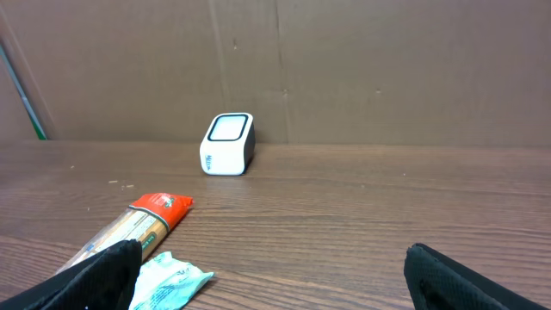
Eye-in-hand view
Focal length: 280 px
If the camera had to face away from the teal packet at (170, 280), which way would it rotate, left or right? right
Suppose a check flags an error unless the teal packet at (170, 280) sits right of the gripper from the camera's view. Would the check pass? no
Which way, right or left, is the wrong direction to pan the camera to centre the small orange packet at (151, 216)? right
